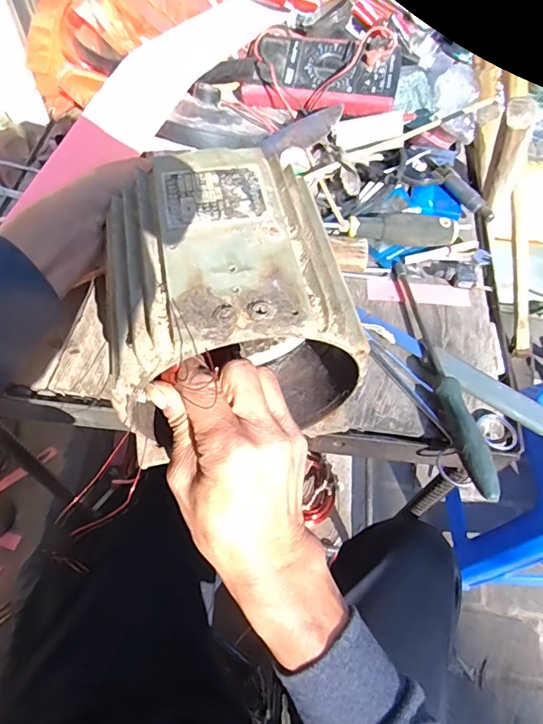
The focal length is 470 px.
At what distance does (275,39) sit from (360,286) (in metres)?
0.332

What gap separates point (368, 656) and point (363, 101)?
54.4 cm

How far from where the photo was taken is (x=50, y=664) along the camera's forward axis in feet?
1.539

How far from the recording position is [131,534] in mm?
502

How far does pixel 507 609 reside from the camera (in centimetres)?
107.4

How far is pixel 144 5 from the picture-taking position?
0.570 m

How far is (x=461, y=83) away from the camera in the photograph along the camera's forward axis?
0.567m

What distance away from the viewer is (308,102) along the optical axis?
549 millimetres

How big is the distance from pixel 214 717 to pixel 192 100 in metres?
0.635

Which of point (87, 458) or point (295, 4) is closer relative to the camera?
point (87, 458)

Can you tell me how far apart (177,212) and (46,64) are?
0.452 metres

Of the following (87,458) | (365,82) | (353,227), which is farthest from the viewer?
(87,458)

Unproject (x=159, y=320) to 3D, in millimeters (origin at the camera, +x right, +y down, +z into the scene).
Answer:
(-60, -22, 254)

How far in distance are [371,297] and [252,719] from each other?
451mm

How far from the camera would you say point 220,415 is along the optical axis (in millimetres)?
259

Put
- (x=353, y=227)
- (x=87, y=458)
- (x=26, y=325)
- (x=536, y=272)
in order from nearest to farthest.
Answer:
(x=26, y=325), (x=353, y=227), (x=87, y=458), (x=536, y=272)

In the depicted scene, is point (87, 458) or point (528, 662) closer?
point (87, 458)

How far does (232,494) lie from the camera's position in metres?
0.256

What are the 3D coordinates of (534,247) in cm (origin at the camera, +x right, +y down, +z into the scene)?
(84.5, -36.7, 151.2)

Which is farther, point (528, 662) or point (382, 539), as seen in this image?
point (528, 662)

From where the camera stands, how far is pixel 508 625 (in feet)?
3.477

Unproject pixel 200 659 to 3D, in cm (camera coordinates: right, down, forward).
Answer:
(-7.5, 31.8, 50.2)

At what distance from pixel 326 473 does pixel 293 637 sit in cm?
65.9
